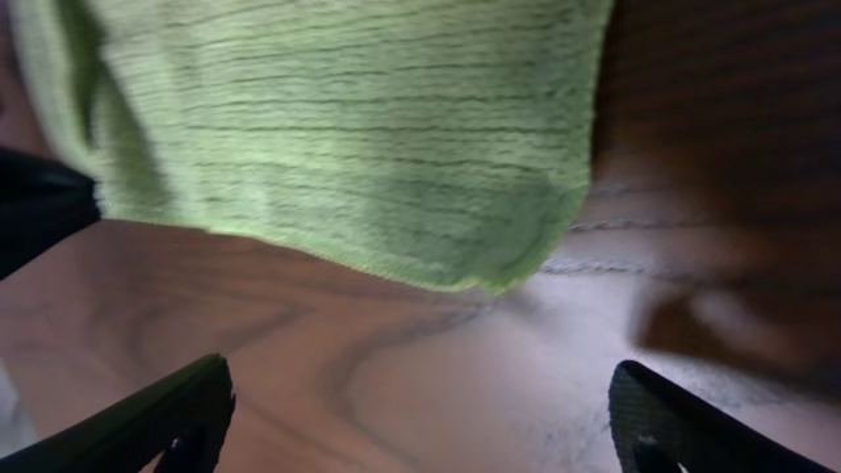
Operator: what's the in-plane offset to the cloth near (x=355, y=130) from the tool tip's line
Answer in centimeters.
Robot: Left: 1.9 cm, up: 4.6 cm.
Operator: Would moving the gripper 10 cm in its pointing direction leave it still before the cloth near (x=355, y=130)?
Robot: No.
